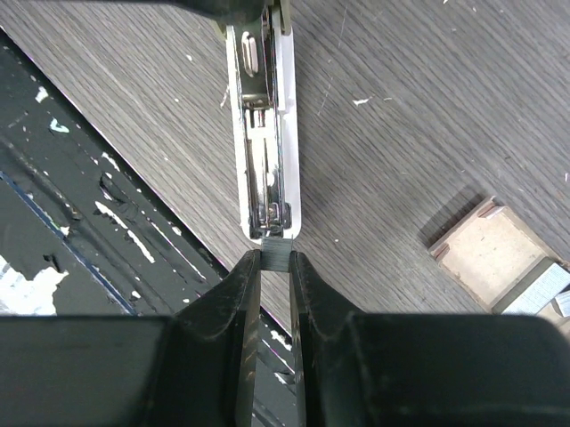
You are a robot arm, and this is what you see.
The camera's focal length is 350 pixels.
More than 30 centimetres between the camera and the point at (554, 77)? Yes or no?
no
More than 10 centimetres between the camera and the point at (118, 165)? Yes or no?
yes
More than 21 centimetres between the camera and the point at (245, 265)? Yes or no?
no
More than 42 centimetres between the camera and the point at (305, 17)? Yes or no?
no
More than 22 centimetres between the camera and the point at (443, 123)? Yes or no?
no
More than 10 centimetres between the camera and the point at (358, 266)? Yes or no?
yes
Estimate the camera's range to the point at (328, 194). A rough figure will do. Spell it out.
eighteen centimetres
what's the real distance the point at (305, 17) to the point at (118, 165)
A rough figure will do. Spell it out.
thirteen centimetres
